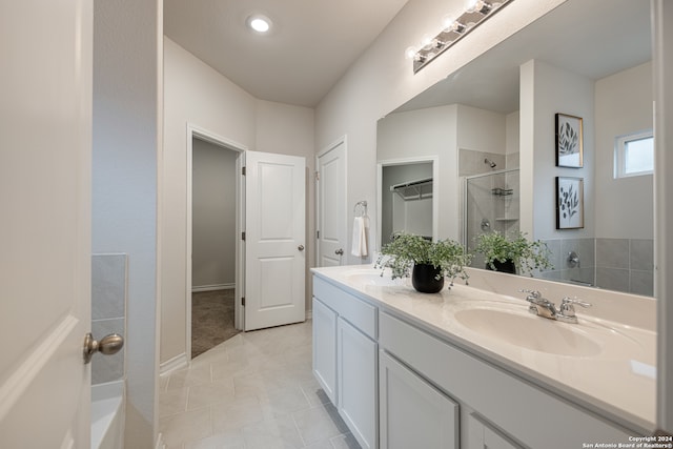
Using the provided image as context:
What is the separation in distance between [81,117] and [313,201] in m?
2.93

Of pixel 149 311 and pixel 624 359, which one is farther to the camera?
pixel 149 311

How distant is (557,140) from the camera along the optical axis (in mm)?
1089

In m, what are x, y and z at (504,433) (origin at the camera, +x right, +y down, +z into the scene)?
(0.42, 0.53, 0.70)

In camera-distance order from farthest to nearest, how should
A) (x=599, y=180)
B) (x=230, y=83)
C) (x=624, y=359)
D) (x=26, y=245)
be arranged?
(x=230, y=83)
(x=599, y=180)
(x=624, y=359)
(x=26, y=245)

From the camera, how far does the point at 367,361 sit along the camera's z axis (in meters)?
1.28

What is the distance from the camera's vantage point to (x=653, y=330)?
2.78ft

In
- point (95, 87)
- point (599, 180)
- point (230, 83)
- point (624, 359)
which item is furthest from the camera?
point (230, 83)

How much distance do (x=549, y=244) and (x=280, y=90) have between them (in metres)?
2.88

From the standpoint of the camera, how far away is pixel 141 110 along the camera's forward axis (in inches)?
47.6

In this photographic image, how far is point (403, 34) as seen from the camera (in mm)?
1888

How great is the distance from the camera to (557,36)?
1.06 meters

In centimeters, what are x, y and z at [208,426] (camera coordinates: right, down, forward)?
(-73, 116, 160)

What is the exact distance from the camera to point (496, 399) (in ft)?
2.33

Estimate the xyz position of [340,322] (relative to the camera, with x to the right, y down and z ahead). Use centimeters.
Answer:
(2, 55, 156)

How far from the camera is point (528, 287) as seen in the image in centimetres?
116

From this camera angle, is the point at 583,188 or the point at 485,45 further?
the point at 485,45

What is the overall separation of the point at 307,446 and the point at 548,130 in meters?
1.88

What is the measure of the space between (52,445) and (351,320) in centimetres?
113

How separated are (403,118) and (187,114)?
1.79 m

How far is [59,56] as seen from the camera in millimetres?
453

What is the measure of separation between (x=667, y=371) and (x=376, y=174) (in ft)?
6.37

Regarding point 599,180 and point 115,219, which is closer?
point 599,180
